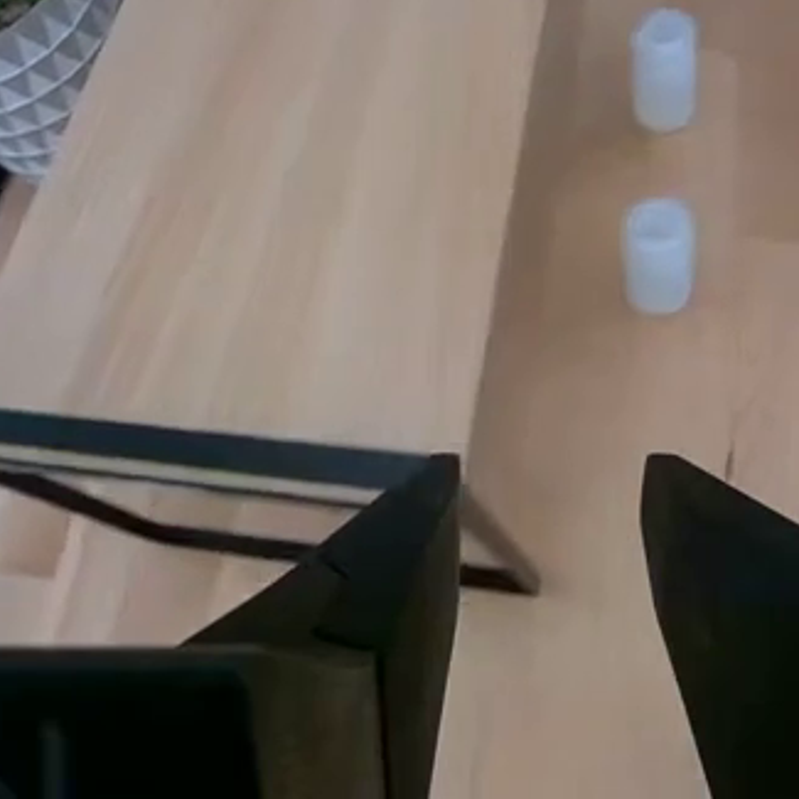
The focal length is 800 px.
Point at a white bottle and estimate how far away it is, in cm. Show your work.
Location: (669, 33)
Edges: (665, 8), (665, 131)
Size in the image = 131 − 8 = 123 px
Actual size ≈ 6.4 cm
Distance = focal length × actual size / size in the image = 800 × 6.4 / 123 = 41.6 cm
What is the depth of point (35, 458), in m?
0.247
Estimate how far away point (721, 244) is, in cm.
41.1
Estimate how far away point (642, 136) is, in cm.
44.8
